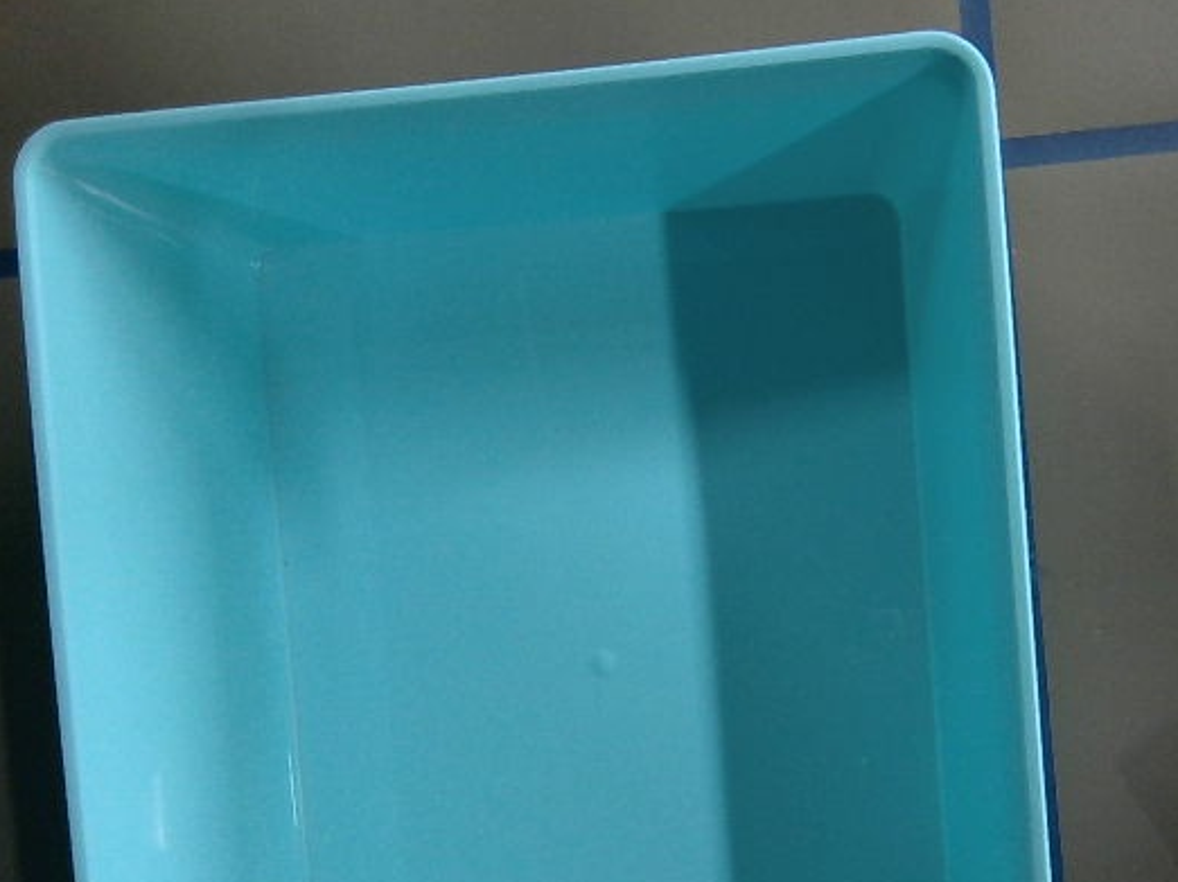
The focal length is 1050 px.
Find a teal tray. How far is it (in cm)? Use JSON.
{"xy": [529, 443], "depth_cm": 35.7}
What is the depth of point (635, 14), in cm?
35.2
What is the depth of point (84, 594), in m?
0.278
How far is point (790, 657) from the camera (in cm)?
35.5
